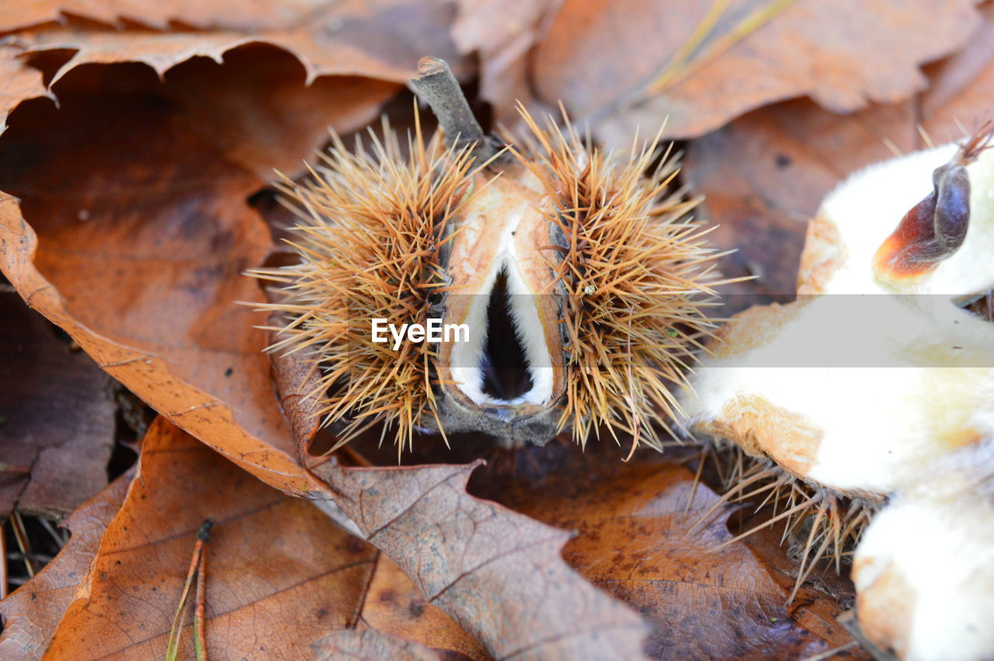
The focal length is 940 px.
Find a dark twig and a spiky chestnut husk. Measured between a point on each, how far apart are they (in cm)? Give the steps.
Dark twig: at (186, 592), depth ≈ 12.5 cm
Spiky chestnut husk: at (451, 266), depth ≈ 12.7 cm
Offset in the image plane ≈ 5.6 cm
Depth offset = 12.7 - 12.5 = 0.2 cm
Distance = √(offset in the image plane² + depth offset²) = √(5.6² + 0.2²) = 5.6 cm
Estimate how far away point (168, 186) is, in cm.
15.6
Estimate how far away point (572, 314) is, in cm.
12.5
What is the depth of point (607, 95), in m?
0.166
